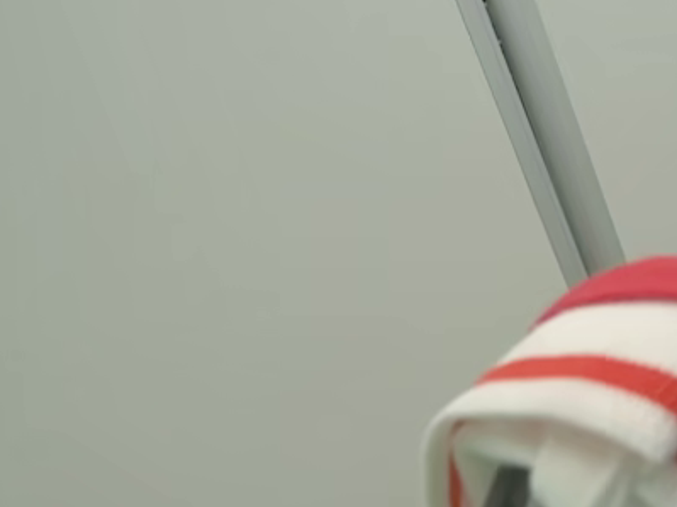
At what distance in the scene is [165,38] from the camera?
587 mm

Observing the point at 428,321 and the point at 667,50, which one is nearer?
the point at 428,321

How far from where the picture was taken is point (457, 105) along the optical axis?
670 millimetres

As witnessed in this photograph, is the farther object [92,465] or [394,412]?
[394,412]

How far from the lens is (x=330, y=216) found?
62.0cm

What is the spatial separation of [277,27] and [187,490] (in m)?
0.312

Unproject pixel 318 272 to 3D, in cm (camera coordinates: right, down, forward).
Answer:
(-1.2, 1.3, 61.3)

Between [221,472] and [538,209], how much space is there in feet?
1.066

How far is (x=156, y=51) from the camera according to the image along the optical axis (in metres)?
0.584

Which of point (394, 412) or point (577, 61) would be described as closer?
point (394, 412)

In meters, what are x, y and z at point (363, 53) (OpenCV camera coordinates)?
(0.022, -0.145, 0.643)

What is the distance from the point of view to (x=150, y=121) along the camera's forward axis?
0.579 meters

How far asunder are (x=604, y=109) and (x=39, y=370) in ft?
1.603

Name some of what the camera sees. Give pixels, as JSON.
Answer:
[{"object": "white band", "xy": [608, 390]}]

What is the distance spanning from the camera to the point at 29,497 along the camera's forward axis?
531 mm

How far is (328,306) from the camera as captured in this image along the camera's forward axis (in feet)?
2.014

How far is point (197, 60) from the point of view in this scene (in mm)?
593

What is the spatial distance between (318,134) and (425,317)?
0.152 m
